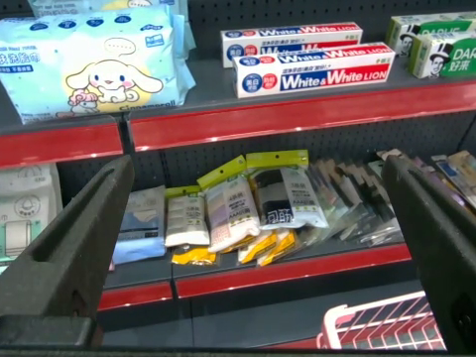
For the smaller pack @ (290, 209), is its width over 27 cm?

no

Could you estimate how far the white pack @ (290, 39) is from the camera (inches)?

Close to 18.6 in.

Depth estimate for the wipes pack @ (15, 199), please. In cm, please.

About 70.4 cm.

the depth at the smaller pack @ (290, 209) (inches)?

The camera is 26.6 in from the smaller pack @ (290, 209).

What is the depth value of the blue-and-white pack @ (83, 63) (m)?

Close to 0.353 m.

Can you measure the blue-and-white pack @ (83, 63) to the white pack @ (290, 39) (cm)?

~28.2 cm

